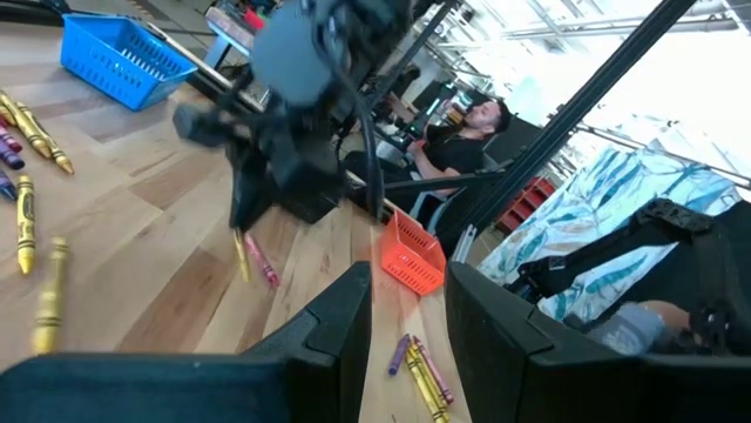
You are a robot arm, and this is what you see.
(1) When shrinking the frame from the left edge only, which survives the crop longest, the red crayon at pixel column 272, row 277 or the yellow crayon at pixel column 27, row 246? Format: JSON
Solution: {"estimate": "the red crayon"}
(2) If a detector's box slid from the yellow crayon at pixel column 27, row 246 onto the red crayon at pixel column 272, row 277 by mistake, did it slide left or right? Format: JSON
Solution: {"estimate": "right"}
(3) A rope from the camera is just long enough to reach the red crayon at pixel column 272, row 277. Would it reach the yellow crayon at pixel column 27, row 246 too? Format: JSON
Solution: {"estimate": "yes"}
